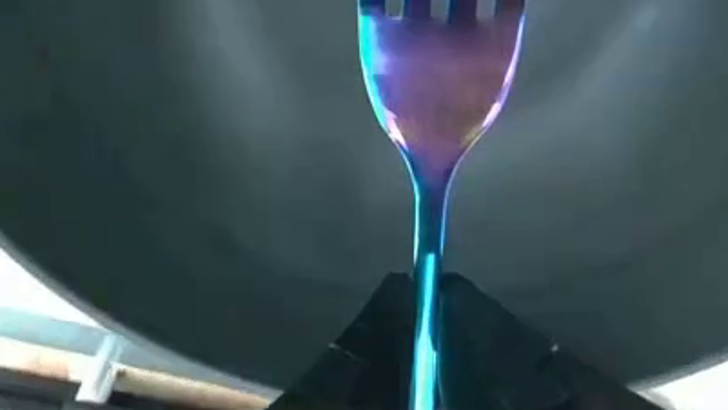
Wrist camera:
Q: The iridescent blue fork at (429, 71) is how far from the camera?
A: Around 3.8 inches.
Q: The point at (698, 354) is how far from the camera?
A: Around 4.1 inches.
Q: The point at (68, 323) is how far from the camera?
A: Around 9.3 inches.
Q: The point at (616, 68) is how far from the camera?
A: Around 5.0 inches.
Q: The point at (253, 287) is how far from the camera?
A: Around 4.9 inches.
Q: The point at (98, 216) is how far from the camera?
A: Around 4.2 inches.
